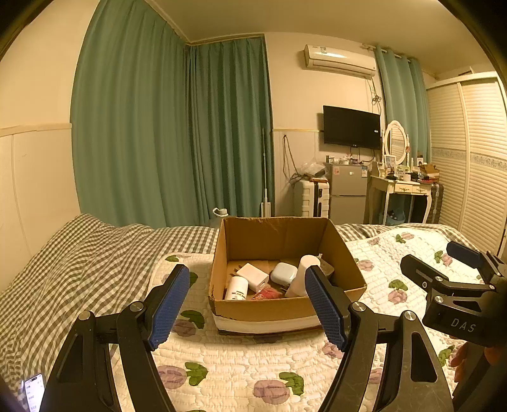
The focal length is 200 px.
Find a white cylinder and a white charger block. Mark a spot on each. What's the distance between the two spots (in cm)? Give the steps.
White cylinder: at (238, 285), depth ≈ 32.1 cm
White charger block: at (257, 279), depth ≈ 34.7 cm
Difference across the image ≈ 3.5 cm
Depth difference = 34.7 − 32.1 = 2.6 cm
Total distance = √(difference across the image² + depth difference²) = √(3.5² + 2.6²) = 4.4 cm
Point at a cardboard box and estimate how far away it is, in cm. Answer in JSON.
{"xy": [261, 242], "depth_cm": 40.0}
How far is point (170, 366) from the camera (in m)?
0.19
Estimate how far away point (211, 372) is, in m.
0.20
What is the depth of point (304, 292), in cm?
29.7
